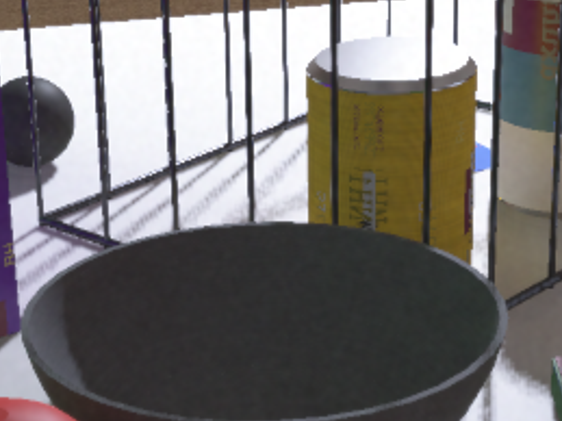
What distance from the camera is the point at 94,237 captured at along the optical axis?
90.4 centimetres

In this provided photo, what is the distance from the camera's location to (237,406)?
73.3 cm

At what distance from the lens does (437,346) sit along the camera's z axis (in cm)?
71.8

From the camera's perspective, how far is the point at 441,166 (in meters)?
0.795

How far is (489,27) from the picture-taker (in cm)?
124.9

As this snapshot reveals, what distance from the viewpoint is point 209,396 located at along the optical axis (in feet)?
2.421

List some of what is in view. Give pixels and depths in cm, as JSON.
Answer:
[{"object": "ball", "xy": [48, 120], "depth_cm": 98.8}, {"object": "can", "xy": [393, 139], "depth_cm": 78.4}, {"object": "bowl", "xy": [265, 359], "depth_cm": 75.1}]

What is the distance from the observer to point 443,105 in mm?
785
